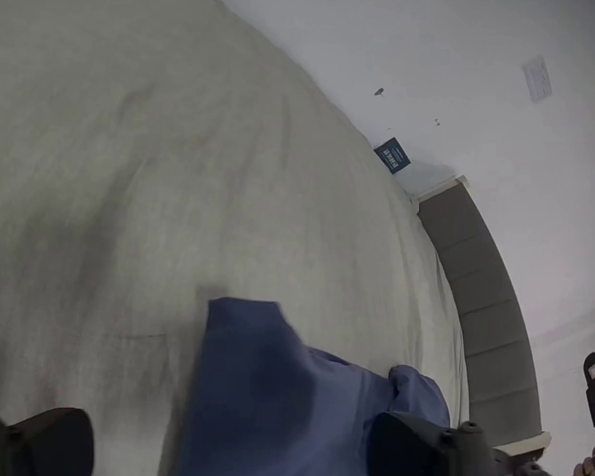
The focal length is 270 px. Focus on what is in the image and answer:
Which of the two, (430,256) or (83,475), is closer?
(83,475)

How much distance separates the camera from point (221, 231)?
18.2cm

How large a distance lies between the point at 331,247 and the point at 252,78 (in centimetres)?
28.4

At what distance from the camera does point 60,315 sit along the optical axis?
80mm

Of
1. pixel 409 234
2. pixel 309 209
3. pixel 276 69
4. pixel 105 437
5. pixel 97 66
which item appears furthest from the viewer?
pixel 409 234

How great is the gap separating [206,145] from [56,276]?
159 mm

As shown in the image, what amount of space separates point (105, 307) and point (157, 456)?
0.075 meters

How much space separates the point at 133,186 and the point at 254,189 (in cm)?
11.3

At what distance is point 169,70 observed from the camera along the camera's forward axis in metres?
0.222

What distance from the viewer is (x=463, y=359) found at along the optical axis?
786 millimetres

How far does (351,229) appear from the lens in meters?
0.395

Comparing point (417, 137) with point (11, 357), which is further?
point (417, 137)

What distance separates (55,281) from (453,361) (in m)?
0.968

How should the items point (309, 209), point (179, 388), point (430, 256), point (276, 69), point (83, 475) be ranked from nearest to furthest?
point (83, 475) < point (179, 388) < point (309, 209) < point (276, 69) < point (430, 256)

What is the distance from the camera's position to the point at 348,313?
0.942 feet

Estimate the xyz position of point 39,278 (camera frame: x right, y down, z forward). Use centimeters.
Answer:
(-10.8, 1.3, 7.9)

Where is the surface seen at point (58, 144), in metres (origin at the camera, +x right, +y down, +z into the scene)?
(-0.128, -0.060, 0.109)

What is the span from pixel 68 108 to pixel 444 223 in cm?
133.3

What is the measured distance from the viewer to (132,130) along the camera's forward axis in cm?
15.6

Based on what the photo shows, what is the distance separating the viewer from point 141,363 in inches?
3.99

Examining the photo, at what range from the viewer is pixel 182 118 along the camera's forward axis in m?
0.203

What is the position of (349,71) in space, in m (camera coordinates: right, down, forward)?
(0.230, -0.649, 0.957)

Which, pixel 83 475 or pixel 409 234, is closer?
pixel 83 475
